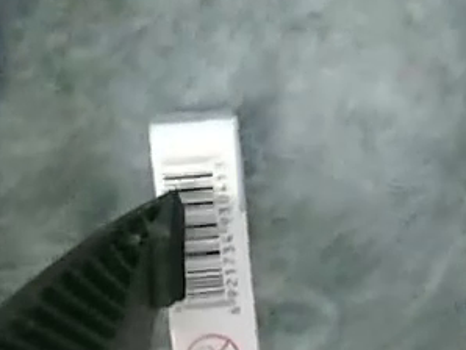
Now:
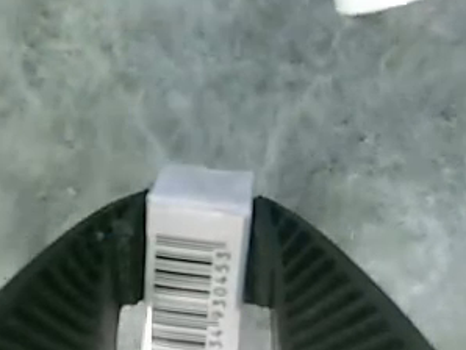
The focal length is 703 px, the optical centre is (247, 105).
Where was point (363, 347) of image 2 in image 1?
on the gripper
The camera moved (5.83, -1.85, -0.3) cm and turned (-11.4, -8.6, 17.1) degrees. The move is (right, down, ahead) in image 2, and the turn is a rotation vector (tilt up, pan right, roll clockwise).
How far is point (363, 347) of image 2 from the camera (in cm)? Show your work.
Match in image 1: it moves with the camera, so can't triangulate
Estimated depth ~ 9.3 cm
